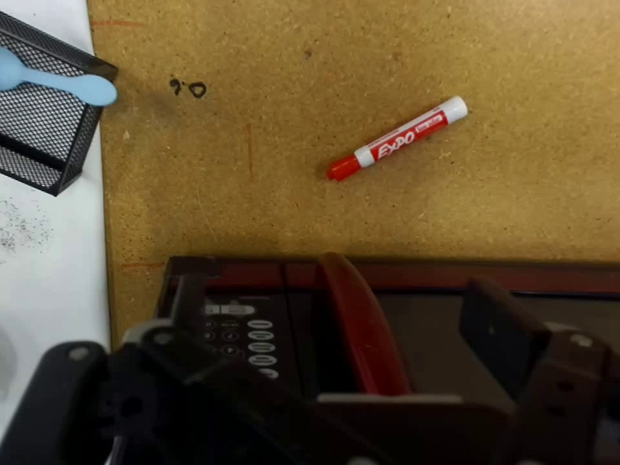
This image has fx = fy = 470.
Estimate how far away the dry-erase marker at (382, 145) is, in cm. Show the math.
Actual size ≈ 12.2 cm
Endpoints: (327, 175), (465, 103)
Apparent size = √((465 − 327)² + (175 − 103)²) = 156 px
Distance = focal length × actual size / apparent size = 470 × 12.2 / 156 = 36.8 cm
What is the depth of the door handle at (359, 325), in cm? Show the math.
Actual size ≈ 2.7 cm
Endpoints: (342, 332), (385, 317)
Apparent size = √((385 − 342)² + (332 − 317)²) = 46 px
Distance = focal length × actual size / apparent size = 470 × 2.7 / 46 = 27.6 cm
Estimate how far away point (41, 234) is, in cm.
43.5
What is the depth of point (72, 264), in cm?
44.6
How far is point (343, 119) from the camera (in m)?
0.40
